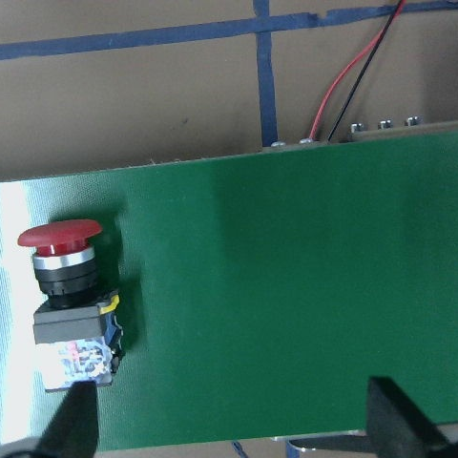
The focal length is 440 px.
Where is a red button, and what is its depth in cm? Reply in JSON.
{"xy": [62, 238], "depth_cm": 21.2}
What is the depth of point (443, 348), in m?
0.229
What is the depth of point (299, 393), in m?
0.234
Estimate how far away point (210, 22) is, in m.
0.289
